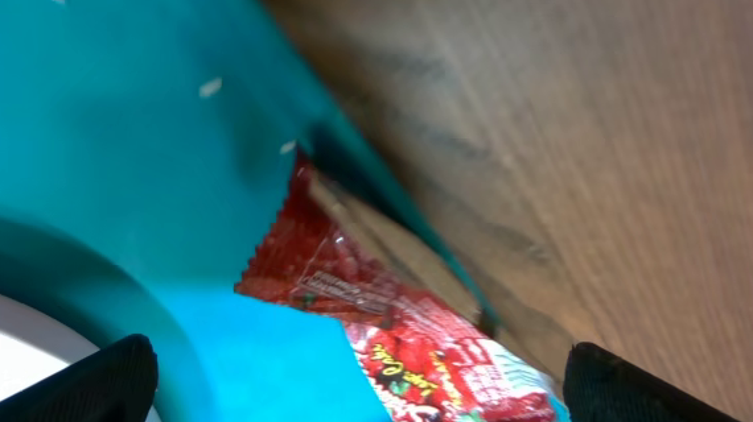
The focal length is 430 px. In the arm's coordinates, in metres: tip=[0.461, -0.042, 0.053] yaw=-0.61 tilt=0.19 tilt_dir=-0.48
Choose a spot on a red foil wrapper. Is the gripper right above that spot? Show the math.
Red foil wrapper: pixel (333, 280)
Going straight down, the gripper lands at: (339, 281)
Offset right in the picture: about -0.001 m
Offset up in the picture: about 0.000 m
Picture right, in the arm's axes = (cos(yaw), sin(yaw)) = (cos(-0.61), sin(-0.61)) = (0.820, -0.573)
Picture up, in the arm's axes = (-sin(yaw), cos(yaw)) = (0.573, 0.820)
Move = offset right * picture right + offset up * picture up = -0.001 * (0.820, -0.573) + 0.000 * (0.573, 0.820) = (-0.001, 0.001) m
Goal = tip + move = (0.461, -0.042) + (-0.001, 0.001) = (0.460, -0.041) m
Length of the move = sqrt((-0.001)^2 + 0.001^2) = 0.001 m
Lined up (within 0.02 m)? 0.001 < 0.02, so yes
